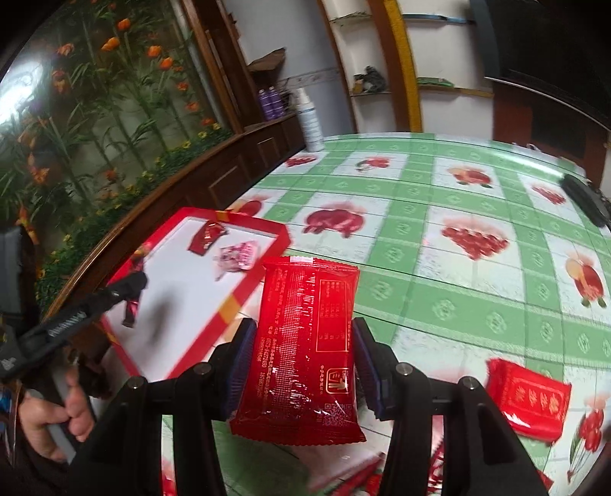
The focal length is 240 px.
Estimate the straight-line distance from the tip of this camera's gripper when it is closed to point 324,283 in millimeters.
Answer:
28

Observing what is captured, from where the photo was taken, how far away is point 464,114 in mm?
949

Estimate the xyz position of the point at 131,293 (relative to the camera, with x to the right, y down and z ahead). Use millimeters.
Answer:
(-152, 27, 169)

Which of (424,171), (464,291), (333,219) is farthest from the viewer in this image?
(424,171)

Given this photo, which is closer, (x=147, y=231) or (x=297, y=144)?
(x=147, y=231)

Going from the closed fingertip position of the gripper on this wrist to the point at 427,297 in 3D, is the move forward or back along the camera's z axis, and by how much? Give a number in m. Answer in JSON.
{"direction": "forward", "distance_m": 0.077}

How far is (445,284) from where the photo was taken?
0.209 metres

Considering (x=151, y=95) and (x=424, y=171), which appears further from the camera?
(x=151, y=95)

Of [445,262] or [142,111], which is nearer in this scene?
[445,262]

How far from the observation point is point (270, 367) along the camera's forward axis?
10.3 centimetres

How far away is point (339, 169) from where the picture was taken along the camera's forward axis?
441 mm

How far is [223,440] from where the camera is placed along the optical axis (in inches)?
6.11

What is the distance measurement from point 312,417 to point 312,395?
0.011 m

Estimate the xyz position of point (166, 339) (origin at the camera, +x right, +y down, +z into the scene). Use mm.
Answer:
(-166, 94, 244)

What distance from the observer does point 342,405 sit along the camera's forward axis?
9.1cm

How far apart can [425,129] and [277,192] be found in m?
1.305

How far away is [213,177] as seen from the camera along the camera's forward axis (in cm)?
112.6

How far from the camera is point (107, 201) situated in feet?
2.363

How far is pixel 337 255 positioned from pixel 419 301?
0.113 meters

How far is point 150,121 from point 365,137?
1.010 meters

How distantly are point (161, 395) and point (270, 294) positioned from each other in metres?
0.079

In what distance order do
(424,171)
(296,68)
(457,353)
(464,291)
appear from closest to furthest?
1. (457,353)
2. (464,291)
3. (424,171)
4. (296,68)

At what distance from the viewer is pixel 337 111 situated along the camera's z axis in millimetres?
1392

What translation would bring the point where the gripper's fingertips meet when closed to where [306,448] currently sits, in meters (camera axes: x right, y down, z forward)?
(0.003, 0.107, 0.011)

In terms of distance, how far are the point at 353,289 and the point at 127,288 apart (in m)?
0.185

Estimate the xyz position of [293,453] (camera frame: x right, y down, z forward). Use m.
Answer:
(-0.007, 0.149, 0.140)

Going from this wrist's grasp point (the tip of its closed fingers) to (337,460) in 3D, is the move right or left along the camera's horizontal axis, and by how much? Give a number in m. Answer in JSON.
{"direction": "right", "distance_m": 0.026}
